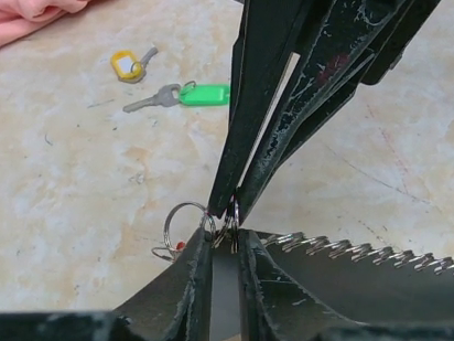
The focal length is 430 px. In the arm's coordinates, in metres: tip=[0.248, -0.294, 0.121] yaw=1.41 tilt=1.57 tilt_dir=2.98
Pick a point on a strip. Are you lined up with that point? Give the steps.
Strip: at (395, 290)
Spot straight below the gripper: (230, 250)
Offset right in the image ≈ 0.058 m
Offset up in the image ≈ -0.004 m
Image right, in the arm's axes = (cos(yaw), sin(yaw)) = (cos(1.41), sin(1.41)) = (0.160, 0.987)
Image up, in the arm's axes = (-sin(yaw), cos(yaw)) = (-0.987, 0.160)
Move = offset right × image right + offset up × image up = 0.058 × (0.160, 0.987) + (-0.004) × (-0.987, 0.160) = (0.013, 0.057) m
Target = tip + move = (0.248, -0.294) + (0.013, 0.057) = (0.261, -0.237) m
Distance to move = √(0.013² + 0.057²) = 0.058 m
Lined up (within 0.02 m)? 0.058 ≥ 0.02, so no
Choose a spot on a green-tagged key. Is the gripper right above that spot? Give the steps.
Green-tagged key: at (195, 94)
Spot straight below the gripper: (230, 250)
Offset right in the image ≈ -0.048 m
Offset up in the image ≈ 0.210 m
Image right, in the arm's axes = (cos(yaw), sin(yaw)) = (cos(1.41), sin(1.41)) = (0.160, 0.987)
Image up, in the arm's axes = (-sin(yaw), cos(yaw)) = (-0.987, 0.160)
Move = offset right × image right + offset up × image up = -0.048 × (0.160, 0.987) + 0.210 × (-0.987, 0.160) = (-0.215, -0.014) m
Target = tip + move = (0.248, -0.294) + (-0.215, -0.014) = (0.033, -0.308) m
Distance to move = √((-0.215)² + (-0.014)²) = 0.215 m
Lined up (within 0.02 m)? 0.215 ≥ 0.02, so no
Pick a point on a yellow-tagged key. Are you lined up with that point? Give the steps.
Yellow-tagged key: at (128, 64)
Spot straight below the gripper: (230, 250)
Offset right in the image ≈ -0.116 m
Offset up in the image ≈ 0.266 m
Image right, in the arm's axes = (cos(yaw), sin(yaw)) = (cos(1.41), sin(1.41)) = (0.160, 0.987)
Image up, in the arm's axes = (-sin(yaw), cos(yaw)) = (-0.987, 0.160)
Move = offset right × image right + offset up × image up = -0.116 × (0.160, 0.987) + 0.266 × (-0.987, 0.160) = (-0.281, -0.072) m
Target = tip + move = (0.248, -0.294) + (-0.281, -0.072) = (-0.033, -0.366) m
Distance to move = √((-0.281)² + (-0.072)²) = 0.290 m
Lined up (within 0.02 m)? 0.290 ≥ 0.02, so no
